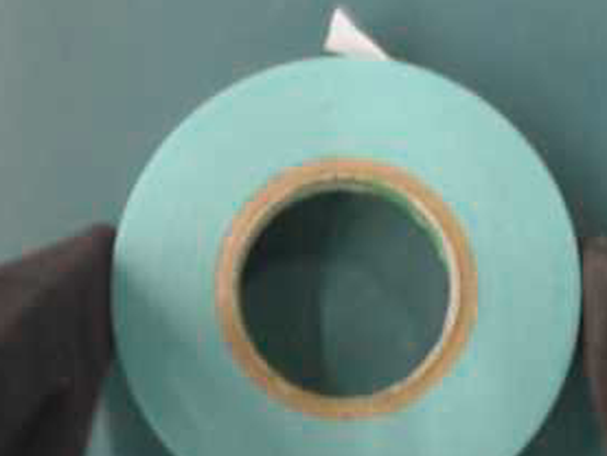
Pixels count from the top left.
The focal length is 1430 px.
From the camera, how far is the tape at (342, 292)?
From the viewpoint of this photo, the tape at (342, 292) is 173 mm away.
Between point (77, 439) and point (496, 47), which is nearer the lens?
In the comparison between point (496, 47) and point (77, 439), the closer to the camera is point (77, 439).
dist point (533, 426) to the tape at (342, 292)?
The direct distance between point (533, 426) and the tape at (342, 292) works out to 29 mm.
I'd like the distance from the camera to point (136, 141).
The estimated depth of point (136, 141) from the camera is 176 mm.
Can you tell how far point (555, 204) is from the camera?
The camera depth at point (555, 204) is 163 mm.
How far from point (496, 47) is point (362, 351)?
distance from point (362, 351) to point (496, 47) is roughly 41 mm
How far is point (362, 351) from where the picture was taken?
Point (362, 351) has a depth from the camera of 173 mm.
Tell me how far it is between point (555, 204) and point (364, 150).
From point (555, 204) to point (364, 150) it is 23 mm.
